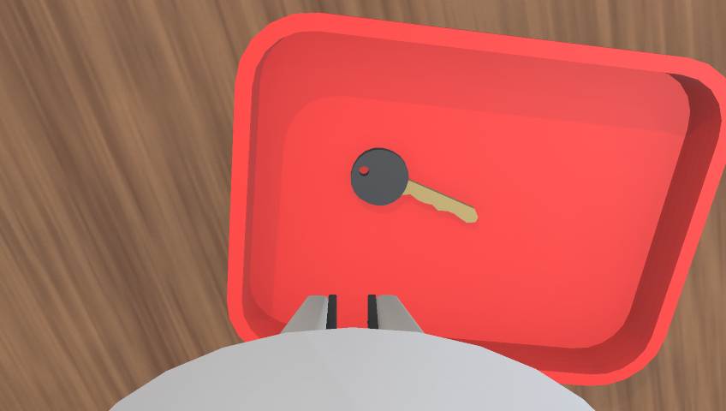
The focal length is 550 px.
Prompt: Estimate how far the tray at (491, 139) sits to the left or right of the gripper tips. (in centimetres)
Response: Right: 5.6 centimetres

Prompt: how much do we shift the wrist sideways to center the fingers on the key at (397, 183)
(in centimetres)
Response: Right: 1.8 centimetres

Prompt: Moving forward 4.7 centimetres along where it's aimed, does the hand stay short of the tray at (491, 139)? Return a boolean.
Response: True

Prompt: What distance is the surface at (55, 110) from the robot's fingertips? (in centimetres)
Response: About 15.6 centimetres

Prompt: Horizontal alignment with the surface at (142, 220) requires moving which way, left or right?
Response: Left

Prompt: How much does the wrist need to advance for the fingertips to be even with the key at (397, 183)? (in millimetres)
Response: About 96 millimetres

